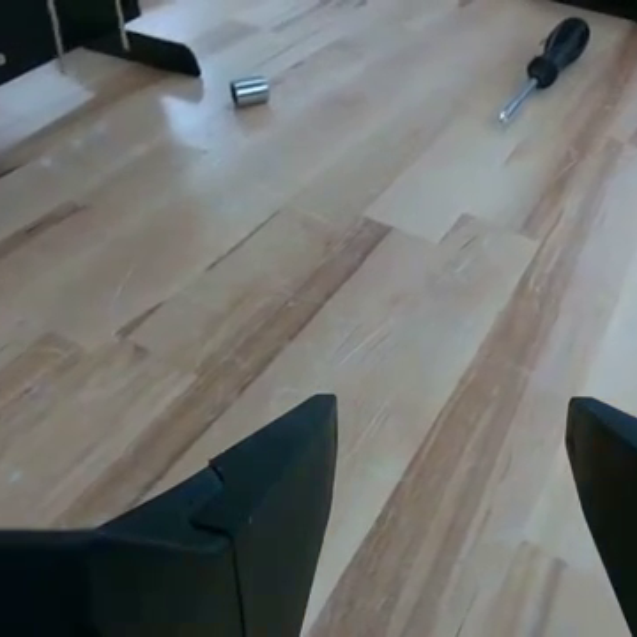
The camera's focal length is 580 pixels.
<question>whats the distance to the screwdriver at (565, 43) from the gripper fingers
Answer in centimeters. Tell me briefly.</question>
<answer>Roughly 39.6 centimeters.</answer>
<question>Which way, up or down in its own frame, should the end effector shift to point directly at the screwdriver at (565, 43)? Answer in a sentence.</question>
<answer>Go up.</answer>
